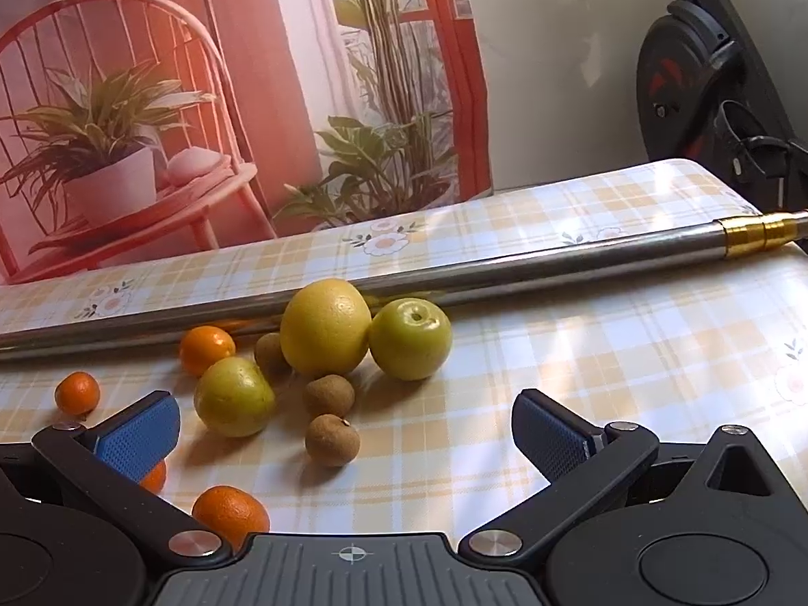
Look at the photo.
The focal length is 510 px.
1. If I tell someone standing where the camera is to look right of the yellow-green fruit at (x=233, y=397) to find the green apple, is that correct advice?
yes
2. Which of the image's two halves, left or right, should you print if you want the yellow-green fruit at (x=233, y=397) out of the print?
right
